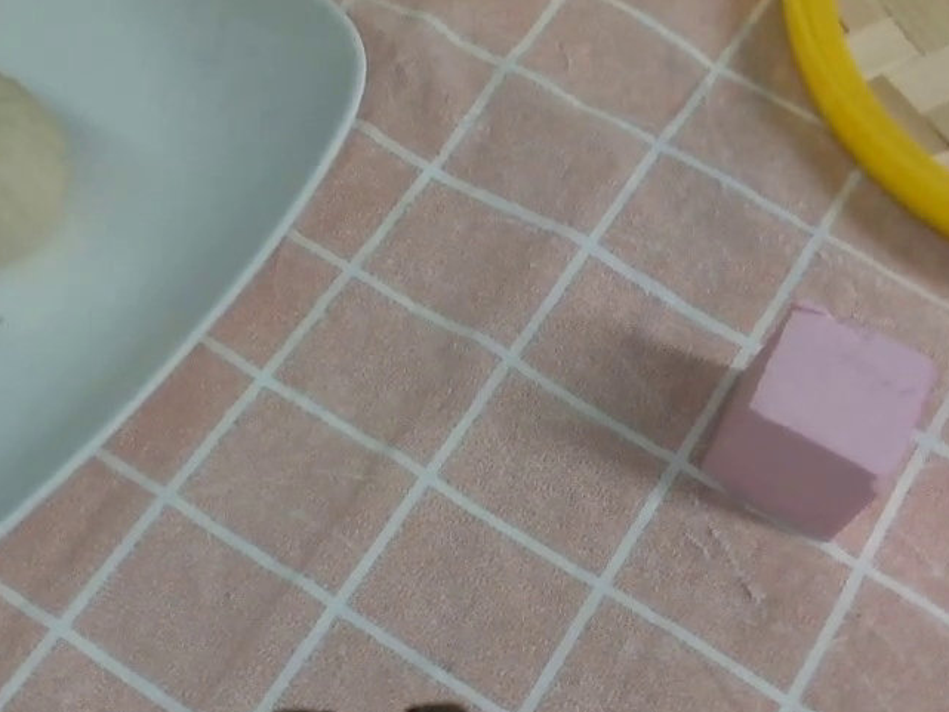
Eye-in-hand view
Tell me how wide the small pink cube at 823,410 is. Give it in m. Round it. Number only.
Answer:
0.04
